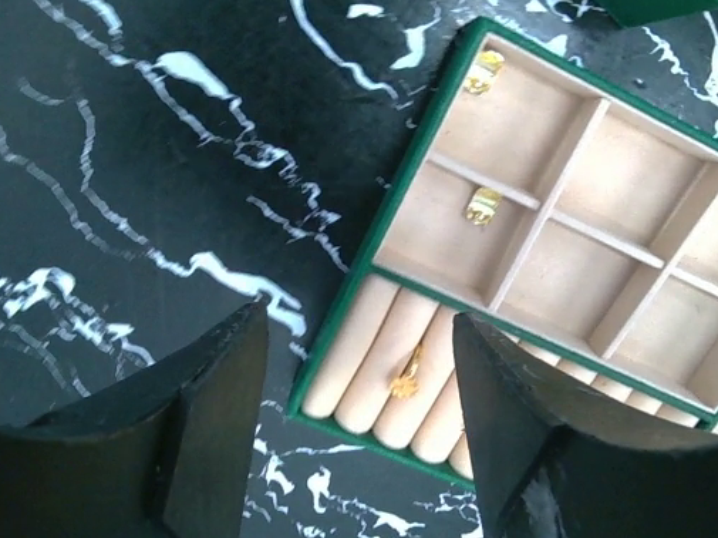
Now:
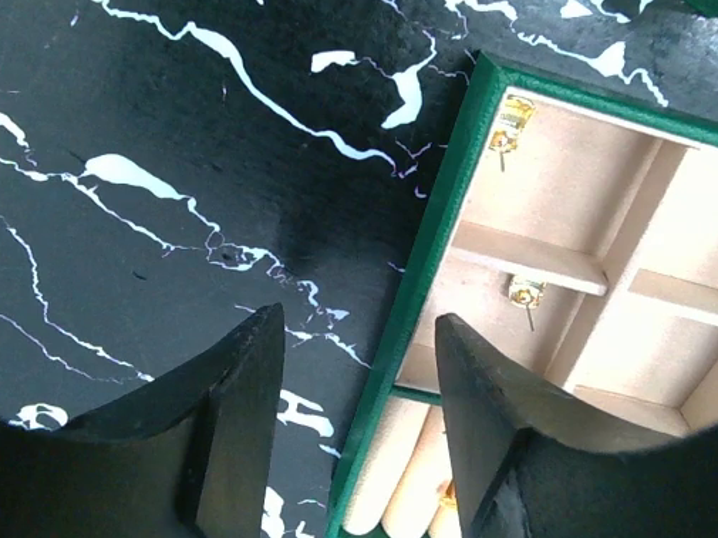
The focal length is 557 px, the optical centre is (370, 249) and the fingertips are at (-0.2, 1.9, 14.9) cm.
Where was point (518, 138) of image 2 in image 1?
[488, 85]
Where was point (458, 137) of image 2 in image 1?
[445, 82]
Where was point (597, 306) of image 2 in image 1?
[529, 224]
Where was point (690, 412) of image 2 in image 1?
[596, 340]
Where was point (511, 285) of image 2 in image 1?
[469, 207]
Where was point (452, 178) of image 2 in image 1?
[434, 111]
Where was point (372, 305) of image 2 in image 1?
[359, 212]
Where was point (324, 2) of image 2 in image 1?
out of view
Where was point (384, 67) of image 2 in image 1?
[401, 23]
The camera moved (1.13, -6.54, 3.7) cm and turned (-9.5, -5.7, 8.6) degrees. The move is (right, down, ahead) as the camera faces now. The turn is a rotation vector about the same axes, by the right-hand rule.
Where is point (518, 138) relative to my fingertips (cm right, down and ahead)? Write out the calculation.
Match in image 1: (488, 85)
Lens distortion: small
Corrected for the turn = (488, 85) rotated by (9.5, 5.7, -8.6) degrees = (522, -49)
Shift in y = -49 − 138 = -187 px
Pixels from centre = -49 − 249 = -298 px
Depth = (focal length × move down − pixels from centre × move ahead) ÷ shift = (557 × (-6.54) − (-298) × 3.7) ÷ (-187) = (-3642.78 − (-1102.6)) ÷ (-187) = -2540.18 ÷ (-187) = 13.6 cm
Right of the camera = (x − centre x) × depth ÷ focal length = (518 − 370) × 13.6 ÷ 557 = 3.6 cm
Down from the camera = (y − centre y) × depth ÷ focal length = (138 − 249) × 13.6 ÷ 557 = -2.7 cm
From the fingertips = (right, down, depth) − fingertips = (3.6, -2.7, 13.6) − (-0.2, 1.9, 14.9) = (3.8, -4.6, -1.3) cm
Between the fingers? no
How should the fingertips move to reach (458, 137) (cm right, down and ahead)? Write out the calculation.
Match in image 1: (445, 82)
Lens distortion: small
Corrected for the turn = (445, 82) rotated by (9.5, 5.7, -8.6) degrees = (474, -43)
Shift in y = -43 − 137 = -180 px
Pixels from centre = -43 − 249 = -292 px
Depth = (focal length × move down − pixels from centre × move ahead) ÷ shift = (557 × (-6.54) − (-292) × 3.7) ÷ (-180) = (-3642.78 − (-1080.4)) ÷ (-180) = -2562.38 ÷ (-180) = 14.2 cm
Right of the camera = (x − centre x) × depth ÷ focal length = (458 − 370) × 14.2 ÷ 557 = 2.2 cm
Down from the camera = (y − centre y) × depth ÷ focal length = (137 − 249) × 14.2 ÷ 557 = -2.9 cm
From the fingertips = (right, down, depth) − fingertips = (2.2, -2.9, 14.2) − (-0.2, 1.9, 14.9) = (2.4, -4.8, -0.7) cm
Between the fingers? no
